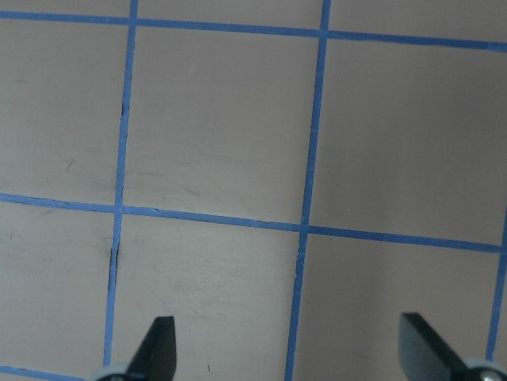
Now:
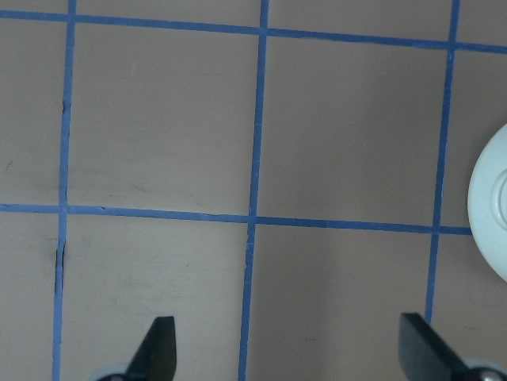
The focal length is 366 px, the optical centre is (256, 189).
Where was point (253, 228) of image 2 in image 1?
[304, 238]
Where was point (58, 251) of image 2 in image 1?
[112, 249]
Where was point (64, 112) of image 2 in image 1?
[123, 114]
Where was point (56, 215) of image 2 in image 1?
[112, 215]
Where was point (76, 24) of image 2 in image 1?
[137, 27]
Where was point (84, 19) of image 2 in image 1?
[145, 22]
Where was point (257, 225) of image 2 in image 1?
[309, 235]
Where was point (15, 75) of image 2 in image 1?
[78, 78]
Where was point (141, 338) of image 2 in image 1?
[188, 341]
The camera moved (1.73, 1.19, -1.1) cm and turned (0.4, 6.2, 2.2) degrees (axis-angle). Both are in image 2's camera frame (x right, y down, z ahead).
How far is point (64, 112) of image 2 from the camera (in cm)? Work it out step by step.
Match in image 1: (123, 114)
Lens distortion: small
Without the rotation = (123, 114) rotated by (-0.4, -6.2, -2.2) degrees = (73, 119)
Shift in x = 73 - 64 = 9 px, too small to triangulate
Estimated depth: about 45.9 cm
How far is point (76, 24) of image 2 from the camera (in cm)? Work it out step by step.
Match in image 1: (137, 27)
Lens distortion: small
Without the rotation = (137, 27) rotated by (-0.4, -6.2, -2.2) degrees = (85, 29)
Shift in x = 85 - 76 = 9 px, too small to triangulate
Estimated depth: about 45.5 cm
